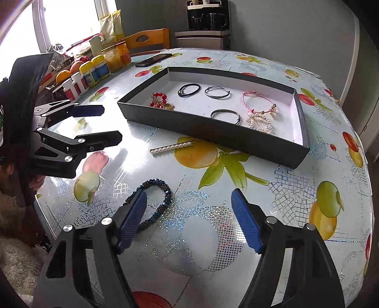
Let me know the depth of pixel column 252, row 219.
0.076 meters
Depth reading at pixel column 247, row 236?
0.076 meters
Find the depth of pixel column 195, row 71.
0.289 meters
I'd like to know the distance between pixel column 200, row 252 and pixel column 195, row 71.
0.330 meters
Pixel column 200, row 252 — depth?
0.114 meters
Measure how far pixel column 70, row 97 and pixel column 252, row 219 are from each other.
0.601 meters
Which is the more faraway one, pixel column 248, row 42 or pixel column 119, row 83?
pixel column 248, row 42
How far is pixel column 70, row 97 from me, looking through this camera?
0.367 meters
